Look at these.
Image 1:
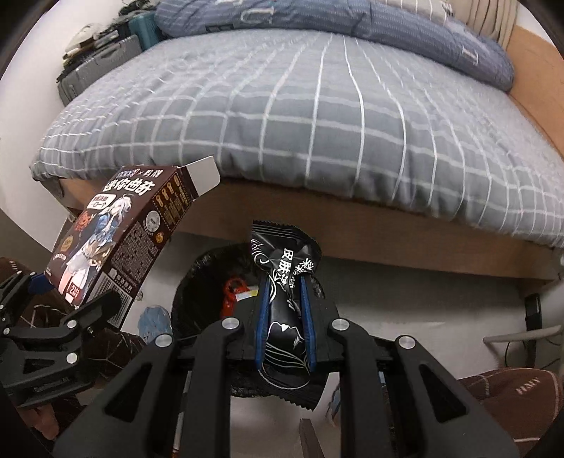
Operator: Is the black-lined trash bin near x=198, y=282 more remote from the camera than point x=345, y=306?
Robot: No.
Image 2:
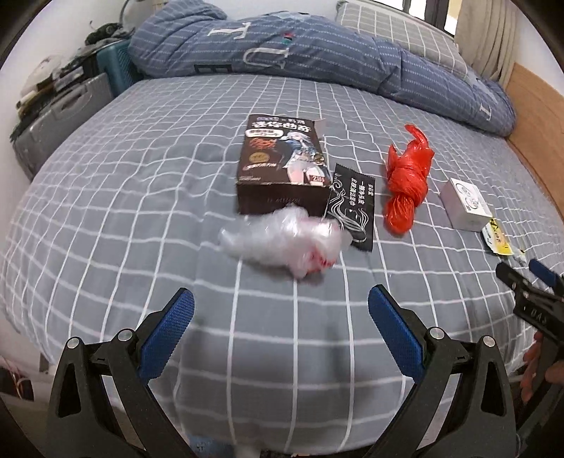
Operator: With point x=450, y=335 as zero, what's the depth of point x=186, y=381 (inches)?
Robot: -0.9 inches.
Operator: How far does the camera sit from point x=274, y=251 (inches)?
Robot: 6.4 inches.
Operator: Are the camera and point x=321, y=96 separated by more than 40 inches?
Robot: No.
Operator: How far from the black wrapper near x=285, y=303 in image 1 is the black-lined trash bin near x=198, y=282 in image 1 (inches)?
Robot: 13.6 inches.
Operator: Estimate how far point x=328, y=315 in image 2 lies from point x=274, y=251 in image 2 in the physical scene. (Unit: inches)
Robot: 2.8 inches.
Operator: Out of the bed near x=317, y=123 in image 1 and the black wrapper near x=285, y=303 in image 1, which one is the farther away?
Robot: The bed.
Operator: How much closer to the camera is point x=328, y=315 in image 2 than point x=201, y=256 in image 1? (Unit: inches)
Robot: 9.0 inches.
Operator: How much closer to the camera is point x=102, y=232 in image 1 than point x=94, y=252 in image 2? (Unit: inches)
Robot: 2.4 inches.
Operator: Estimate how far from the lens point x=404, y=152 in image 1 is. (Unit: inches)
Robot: 7.5 inches.
